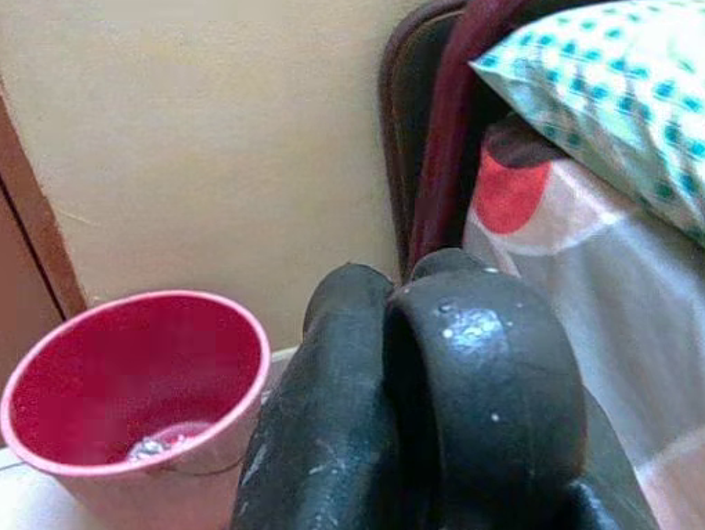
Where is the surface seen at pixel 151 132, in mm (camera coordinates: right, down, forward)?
(-226, -150, 636)

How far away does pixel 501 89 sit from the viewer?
535mm

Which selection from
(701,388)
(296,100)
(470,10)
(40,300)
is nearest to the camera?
(701,388)

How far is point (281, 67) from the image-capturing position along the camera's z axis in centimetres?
62.9

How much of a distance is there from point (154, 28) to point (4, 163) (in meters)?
0.221

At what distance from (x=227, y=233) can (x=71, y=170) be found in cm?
20.0

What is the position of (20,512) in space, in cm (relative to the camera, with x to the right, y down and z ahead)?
(-47.8, 35.6, 82.8)

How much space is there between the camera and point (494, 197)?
1.919 ft

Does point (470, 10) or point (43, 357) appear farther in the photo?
point (43, 357)

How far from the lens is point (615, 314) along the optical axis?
1.473 feet

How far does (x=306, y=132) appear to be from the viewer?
69.1 cm

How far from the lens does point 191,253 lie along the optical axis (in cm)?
76.1

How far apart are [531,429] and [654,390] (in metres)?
0.417

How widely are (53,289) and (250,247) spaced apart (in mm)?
257

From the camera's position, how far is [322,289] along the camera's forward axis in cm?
9.4

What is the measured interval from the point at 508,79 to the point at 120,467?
547 millimetres

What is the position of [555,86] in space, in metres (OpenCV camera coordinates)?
(0.177, -0.156, 0.479)

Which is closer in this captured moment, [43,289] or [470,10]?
[470,10]

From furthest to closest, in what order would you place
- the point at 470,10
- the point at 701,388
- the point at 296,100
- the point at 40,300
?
the point at 40,300, the point at 296,100, the point at 470,10, the point at 701,388

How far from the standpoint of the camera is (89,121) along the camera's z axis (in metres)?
0.609

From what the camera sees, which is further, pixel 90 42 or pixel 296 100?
pixel 296 100

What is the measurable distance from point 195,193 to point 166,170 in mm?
45

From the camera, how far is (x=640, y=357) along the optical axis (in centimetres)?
42.8
